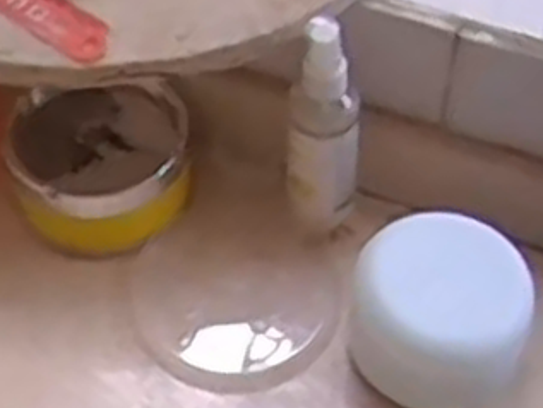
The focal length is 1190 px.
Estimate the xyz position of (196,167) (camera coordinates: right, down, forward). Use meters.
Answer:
(-0.042, -0.021, 0.672)

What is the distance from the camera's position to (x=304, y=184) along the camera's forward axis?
648mm

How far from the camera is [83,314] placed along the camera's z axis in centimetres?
64.1

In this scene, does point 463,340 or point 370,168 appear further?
point 370,168

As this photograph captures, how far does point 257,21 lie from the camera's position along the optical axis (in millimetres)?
572

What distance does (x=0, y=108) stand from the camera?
2.241 feet

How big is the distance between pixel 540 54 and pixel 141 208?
228mm

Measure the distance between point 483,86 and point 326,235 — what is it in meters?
0.129

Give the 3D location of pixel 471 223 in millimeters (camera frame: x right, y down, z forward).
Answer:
(102, 10, 607)

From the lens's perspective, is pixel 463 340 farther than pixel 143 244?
No

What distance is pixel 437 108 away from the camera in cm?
64.0

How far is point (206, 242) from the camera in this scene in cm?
66.6

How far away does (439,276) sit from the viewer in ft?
1.961

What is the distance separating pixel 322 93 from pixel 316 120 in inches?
0.61

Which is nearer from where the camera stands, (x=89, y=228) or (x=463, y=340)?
(x=463, y=340)

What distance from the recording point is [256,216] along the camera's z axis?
0.676m

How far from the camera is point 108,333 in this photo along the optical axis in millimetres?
634

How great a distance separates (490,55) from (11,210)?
0.279 metres

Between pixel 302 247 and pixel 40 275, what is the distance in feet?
0.477

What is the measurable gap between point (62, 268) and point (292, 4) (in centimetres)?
19.5

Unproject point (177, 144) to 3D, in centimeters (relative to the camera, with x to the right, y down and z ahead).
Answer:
(-5.3, -3.3, 66.9)
